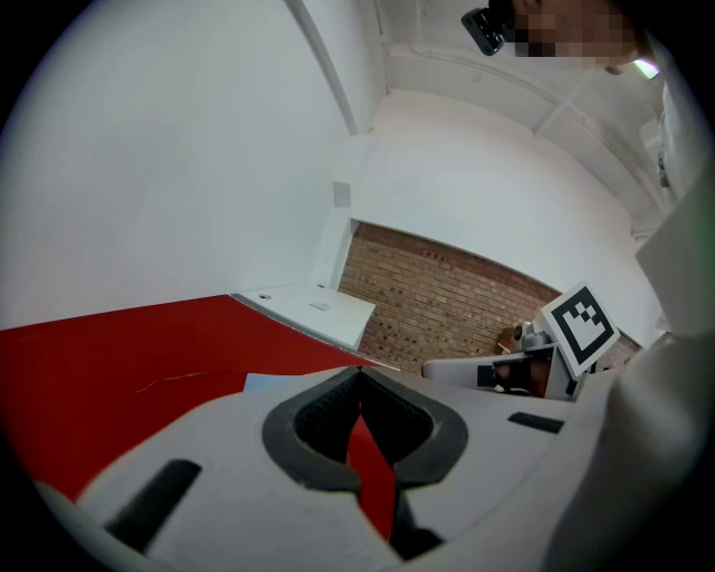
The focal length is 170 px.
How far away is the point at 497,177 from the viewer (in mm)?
1143

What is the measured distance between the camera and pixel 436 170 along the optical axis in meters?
1.268

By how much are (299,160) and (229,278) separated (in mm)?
746

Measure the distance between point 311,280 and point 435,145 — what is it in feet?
5.708

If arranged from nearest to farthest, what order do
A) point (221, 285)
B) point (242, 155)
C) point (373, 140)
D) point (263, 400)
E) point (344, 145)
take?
1. point (263, 400)
2. point (242, 155)
3. point (221, 285)
4. point (344, 145)
5. point (373, 140)

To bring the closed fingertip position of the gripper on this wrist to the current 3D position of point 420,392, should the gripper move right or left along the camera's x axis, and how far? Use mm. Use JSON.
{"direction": "right", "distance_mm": 24}

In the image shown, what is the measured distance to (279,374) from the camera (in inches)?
14.50

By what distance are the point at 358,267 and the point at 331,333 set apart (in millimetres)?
1055

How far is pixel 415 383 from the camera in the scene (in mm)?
82

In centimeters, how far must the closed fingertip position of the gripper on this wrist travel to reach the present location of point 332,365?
41.7

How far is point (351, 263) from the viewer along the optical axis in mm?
1664

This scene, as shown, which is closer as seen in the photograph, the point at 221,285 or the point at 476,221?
the point at 221,285

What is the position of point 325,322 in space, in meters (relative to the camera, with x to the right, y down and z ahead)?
(-0.144, 0.168, 0.766)

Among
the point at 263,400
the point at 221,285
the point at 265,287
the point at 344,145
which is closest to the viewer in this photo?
the point at 263,400

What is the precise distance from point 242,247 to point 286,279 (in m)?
0.448

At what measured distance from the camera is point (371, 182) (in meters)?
1.396

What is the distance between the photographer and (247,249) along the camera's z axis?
2.346 ft

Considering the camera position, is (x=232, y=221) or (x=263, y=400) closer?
(x=263, y=400)

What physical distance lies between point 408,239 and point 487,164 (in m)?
1.099

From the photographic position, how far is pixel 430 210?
1.315 meters

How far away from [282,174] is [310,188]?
11.17 inches

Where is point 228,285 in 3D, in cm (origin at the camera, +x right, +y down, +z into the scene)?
(-58.8, -0.3, 66.7)

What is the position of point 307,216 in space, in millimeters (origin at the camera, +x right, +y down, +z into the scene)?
(-342, -489, 1104)

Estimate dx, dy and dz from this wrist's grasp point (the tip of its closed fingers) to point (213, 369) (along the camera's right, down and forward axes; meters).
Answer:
(-0.333, 0.136, 0.183)

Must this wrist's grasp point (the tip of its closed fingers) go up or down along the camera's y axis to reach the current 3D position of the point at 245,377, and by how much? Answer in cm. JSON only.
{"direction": "down", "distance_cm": 15.3}

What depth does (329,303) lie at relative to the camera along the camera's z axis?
1.062 m

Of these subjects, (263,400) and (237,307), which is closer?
(263,400)
